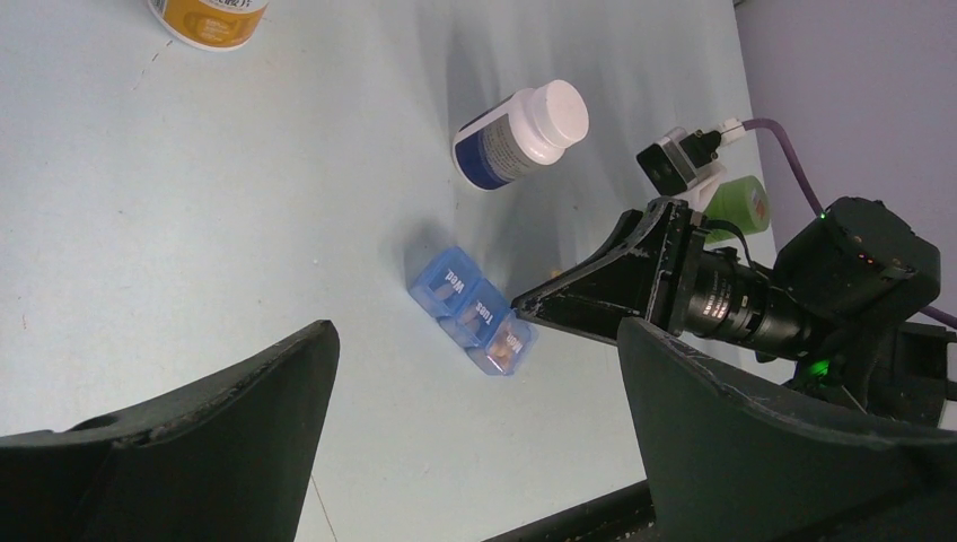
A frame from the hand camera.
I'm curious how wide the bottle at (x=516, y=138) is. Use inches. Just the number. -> 1.8
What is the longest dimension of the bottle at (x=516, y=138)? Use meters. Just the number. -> 0.092
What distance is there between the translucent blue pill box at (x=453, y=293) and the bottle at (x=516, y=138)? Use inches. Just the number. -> 4.0
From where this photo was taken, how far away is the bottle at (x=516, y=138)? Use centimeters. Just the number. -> 29.5
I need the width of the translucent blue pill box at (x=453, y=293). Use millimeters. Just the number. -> 42
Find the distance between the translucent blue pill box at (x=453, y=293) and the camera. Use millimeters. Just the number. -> 297
